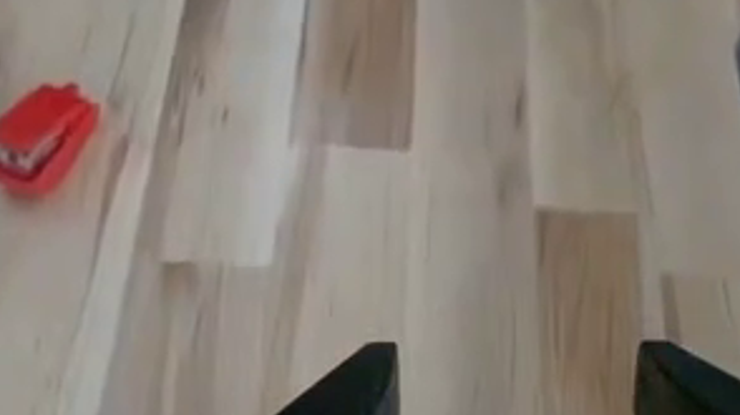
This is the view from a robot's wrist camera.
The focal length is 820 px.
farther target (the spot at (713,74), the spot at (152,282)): the spot at (713,74)
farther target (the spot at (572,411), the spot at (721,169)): the spot at (721,169)
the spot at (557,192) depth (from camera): 28.9 centimeters
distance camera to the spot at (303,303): 26.5 centimeters
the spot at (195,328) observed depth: 26.0 centimeters
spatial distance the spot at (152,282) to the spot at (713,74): 22.9 centimeters
